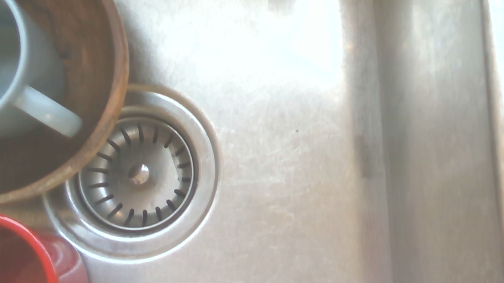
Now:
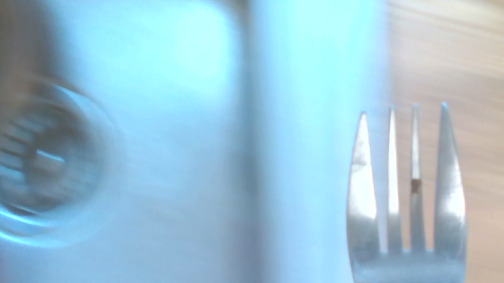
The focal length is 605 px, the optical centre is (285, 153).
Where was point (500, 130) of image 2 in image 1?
out of view
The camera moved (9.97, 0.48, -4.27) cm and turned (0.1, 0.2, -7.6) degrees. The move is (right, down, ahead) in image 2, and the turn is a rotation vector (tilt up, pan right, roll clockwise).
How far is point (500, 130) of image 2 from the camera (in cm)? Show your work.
Match in image 1: out of view, so can't triangulate
Estimated depth ≈ 25.3 cm
